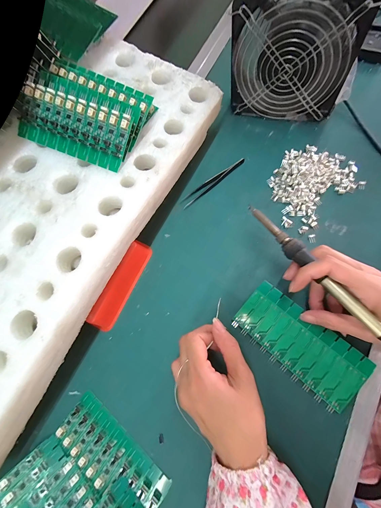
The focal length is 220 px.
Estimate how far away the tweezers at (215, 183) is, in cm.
33.3
